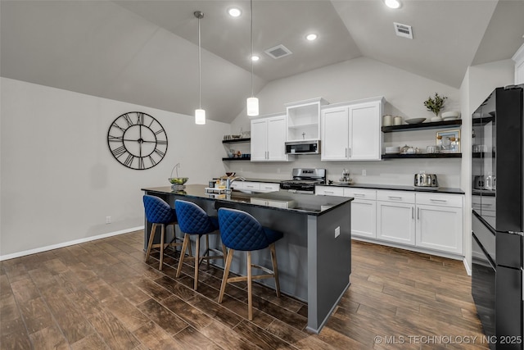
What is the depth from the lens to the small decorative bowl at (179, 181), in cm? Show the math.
Edge pixels: (168, 179), (188, 179)
Physical span across the view ≈ 28.5 cm
Apparent span = 188 − 168 = 20 px
Focal length ≈ 240 px
Depth = focal length × physical span / apparent span = 240 × 28.5 / 20 = 342.0 cm
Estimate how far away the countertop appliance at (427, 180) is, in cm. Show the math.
Edge pixels: (413, 179), (437, 180)
Physical span across the view ≈ 37.2 cm
Apparent span = √((437 − 413)² + (180 − 179)²) = 24 px
Depth = focal length × physical span / apparent span = 240 × 37.2 / 24 = 372.0 cm
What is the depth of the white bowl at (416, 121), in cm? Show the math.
Edge pixels: (404, 120), (426, 119)
Physical span across the view ≈ 33.8 cm
Apparent span = √((426 − 404)² + (120 − 119)²) = 22 px
Depth = focal length × physical span / apparent span = 240 × 33.8 / 22 = 368.7 cm
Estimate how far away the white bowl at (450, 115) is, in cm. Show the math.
Edge pixels: (440, 115), (460, 115)
Physical span across the view ≈ 29.0 cm
Apparent span = 460 − 440 = 20 px
Depth = focal length × physical span / apparent span = 240 × 29.0 / 20 = 348.0 cm
